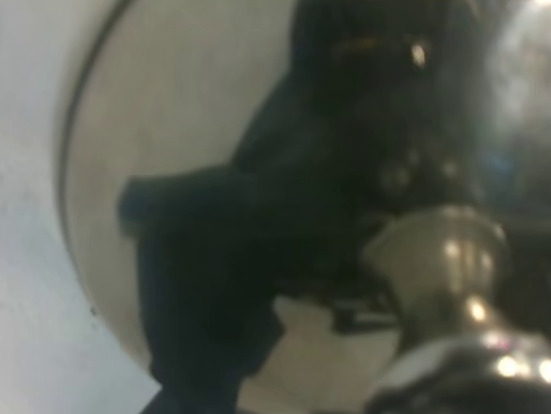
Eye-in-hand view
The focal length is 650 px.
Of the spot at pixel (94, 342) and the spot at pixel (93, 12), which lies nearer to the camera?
The spot at pixel (93, 12)
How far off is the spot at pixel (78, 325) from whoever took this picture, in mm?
194 millimeters
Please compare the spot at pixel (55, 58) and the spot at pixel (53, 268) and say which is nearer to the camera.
The spot at pixel (55, 58)
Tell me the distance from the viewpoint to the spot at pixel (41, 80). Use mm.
165 millimeters
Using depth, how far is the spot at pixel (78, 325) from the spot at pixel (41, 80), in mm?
73 millimeters
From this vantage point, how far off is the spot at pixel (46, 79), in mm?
164 millimeters
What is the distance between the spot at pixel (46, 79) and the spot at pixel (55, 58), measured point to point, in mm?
6 millimeters
